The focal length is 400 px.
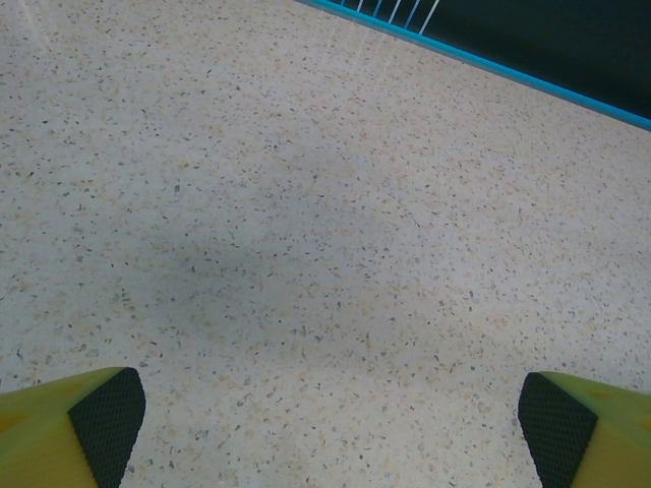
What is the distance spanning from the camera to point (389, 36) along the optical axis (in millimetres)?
399

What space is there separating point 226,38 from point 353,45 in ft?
0.39

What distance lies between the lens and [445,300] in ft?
0.88

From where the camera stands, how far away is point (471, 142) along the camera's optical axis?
356mm

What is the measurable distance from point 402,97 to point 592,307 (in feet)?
0.77

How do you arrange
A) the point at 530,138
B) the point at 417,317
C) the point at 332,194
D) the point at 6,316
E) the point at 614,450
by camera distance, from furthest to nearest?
the point at 530,138 > the point at 332,194 > the point at 417,317 > the point at 6,316 > the point at 614,450

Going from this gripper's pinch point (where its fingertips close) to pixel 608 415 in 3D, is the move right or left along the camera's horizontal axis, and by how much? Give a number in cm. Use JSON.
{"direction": "right", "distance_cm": 4.8}

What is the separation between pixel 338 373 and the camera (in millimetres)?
226

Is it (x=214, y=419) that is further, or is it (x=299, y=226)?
(x=299, y=226)

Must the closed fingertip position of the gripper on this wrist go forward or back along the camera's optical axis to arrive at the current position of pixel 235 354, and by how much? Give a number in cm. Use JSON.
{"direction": "forward", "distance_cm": 12.2}

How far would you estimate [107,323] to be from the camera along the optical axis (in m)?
0.20

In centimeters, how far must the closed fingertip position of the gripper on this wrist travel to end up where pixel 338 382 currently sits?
13.8

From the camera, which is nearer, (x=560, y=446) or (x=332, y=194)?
(x=560, y=446)

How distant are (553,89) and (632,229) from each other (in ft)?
0.66

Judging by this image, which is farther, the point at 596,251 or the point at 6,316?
the point at 596,251

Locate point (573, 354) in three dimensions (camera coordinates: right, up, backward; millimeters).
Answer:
(176, -79, -278)

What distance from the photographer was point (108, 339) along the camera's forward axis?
0.660 feet

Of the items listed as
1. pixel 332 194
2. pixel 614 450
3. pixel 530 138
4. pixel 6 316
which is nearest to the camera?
pixel 614 450

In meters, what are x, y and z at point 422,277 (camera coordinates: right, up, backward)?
(0.067, -0.023, -0.273)

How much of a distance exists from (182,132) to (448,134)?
0.732 feet

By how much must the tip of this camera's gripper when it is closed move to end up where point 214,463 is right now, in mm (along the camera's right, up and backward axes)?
(-55, -72, -96)

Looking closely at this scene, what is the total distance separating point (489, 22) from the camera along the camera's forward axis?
42.5 centimetres

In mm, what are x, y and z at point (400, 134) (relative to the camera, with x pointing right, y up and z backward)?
(63, 92, -334)

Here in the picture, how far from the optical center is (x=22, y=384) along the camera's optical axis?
18.2 centimetres

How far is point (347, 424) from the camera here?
215mm

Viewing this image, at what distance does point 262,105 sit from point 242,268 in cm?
14.0

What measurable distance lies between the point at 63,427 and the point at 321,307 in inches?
7.08
